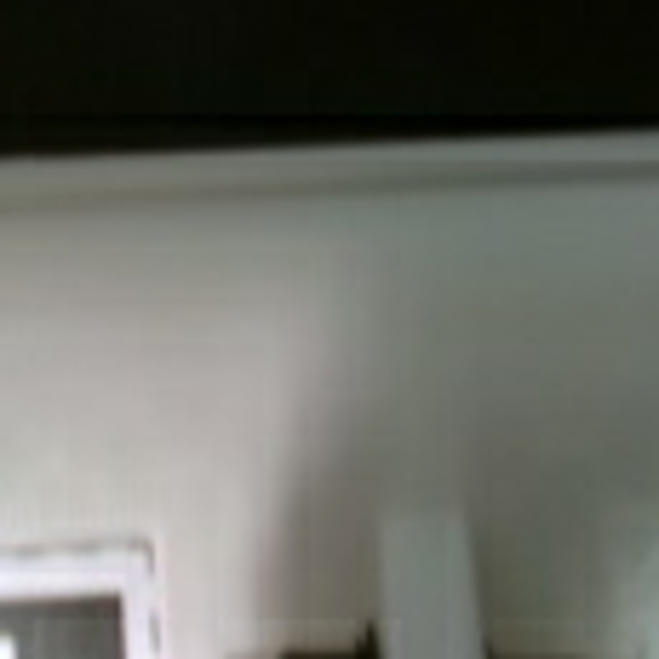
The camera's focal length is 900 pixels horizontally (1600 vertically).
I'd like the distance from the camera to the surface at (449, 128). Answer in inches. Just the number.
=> 5.4
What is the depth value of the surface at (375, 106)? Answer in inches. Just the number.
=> 5.3
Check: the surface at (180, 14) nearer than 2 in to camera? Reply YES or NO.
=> NO
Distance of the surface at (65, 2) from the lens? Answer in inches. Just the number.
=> 5.2
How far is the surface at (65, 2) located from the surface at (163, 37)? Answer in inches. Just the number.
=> 0.6
